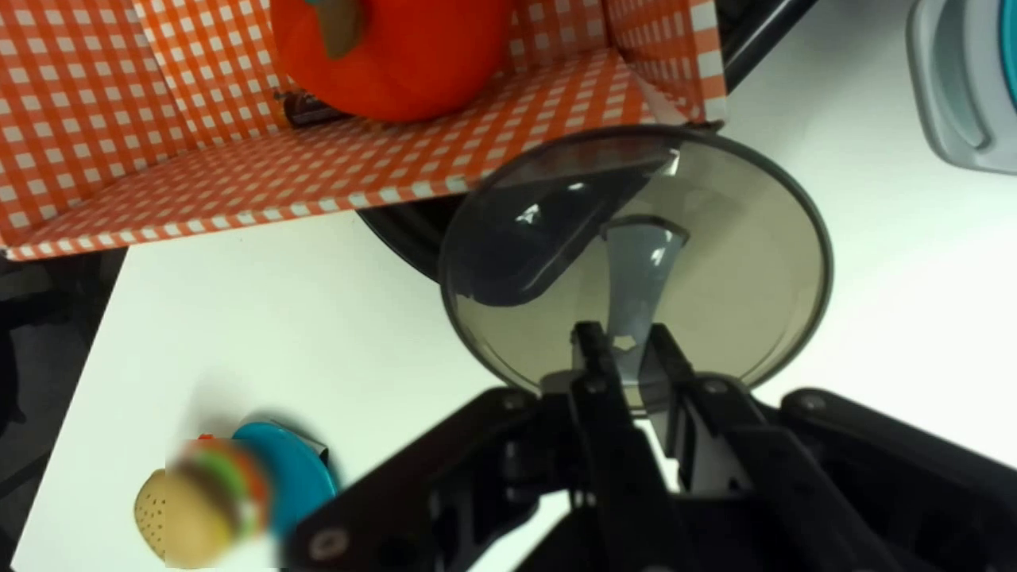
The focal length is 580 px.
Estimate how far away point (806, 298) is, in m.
0.16
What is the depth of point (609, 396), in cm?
12.3
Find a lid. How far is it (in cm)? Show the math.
Pixel: (739, 271)
Edges: (631, 126), (637, 377)
Size in the image = √((637 - 631)² + (377 - 126)²) = 251 px
Real size ≈ 6.9 cm
Distance = focal length · real size / size in the image = 580 · 6.9 / 251 = 15.9 cm
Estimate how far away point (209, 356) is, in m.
0.40
